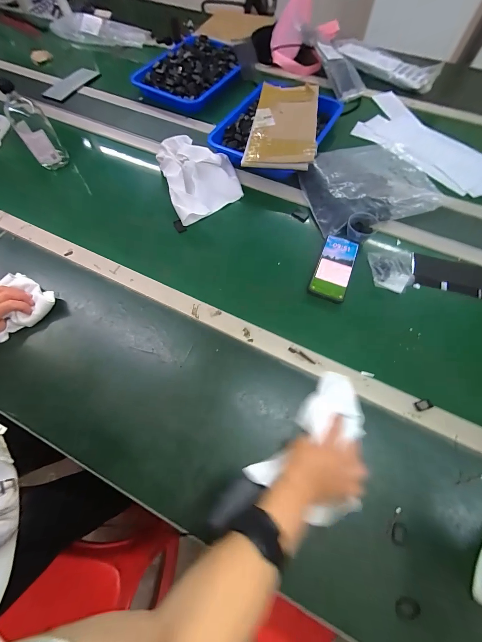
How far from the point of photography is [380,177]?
2.194 ft

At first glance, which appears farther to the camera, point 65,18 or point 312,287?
point 65,18

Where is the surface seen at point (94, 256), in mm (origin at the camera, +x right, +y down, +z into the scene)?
(-327, -144, 588)

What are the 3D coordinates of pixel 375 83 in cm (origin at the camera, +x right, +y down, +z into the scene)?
(44.7, -79.2, 87.7)

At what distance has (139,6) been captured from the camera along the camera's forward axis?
1.237m

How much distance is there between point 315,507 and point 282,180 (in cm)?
70.2

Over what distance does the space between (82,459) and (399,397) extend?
539 millimetres

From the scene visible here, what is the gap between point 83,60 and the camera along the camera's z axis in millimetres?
1201

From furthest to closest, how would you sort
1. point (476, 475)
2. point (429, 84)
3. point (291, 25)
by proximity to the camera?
1. point (291, 25)
2. point (429, 84)
3. point (476, 475)

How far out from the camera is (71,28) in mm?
1165

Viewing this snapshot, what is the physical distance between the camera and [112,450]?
44.1cm

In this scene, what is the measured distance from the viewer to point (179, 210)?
63.6 centimetres

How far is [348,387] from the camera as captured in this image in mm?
443

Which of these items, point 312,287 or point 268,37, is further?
point 268,37

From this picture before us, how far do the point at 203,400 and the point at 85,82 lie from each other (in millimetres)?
1134

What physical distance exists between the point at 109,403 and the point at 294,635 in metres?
0.616

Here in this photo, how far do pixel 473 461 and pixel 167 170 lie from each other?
33.57 inches

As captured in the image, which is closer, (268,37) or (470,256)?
(470,256)

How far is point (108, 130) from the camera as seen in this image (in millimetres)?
818

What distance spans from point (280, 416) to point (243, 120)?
2.617 ft

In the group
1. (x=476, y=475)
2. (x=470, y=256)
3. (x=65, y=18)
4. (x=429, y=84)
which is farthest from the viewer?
(x=65, y=18)

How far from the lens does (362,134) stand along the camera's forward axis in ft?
2.594

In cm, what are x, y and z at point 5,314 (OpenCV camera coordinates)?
(-43.9, -1.3, 49.2)
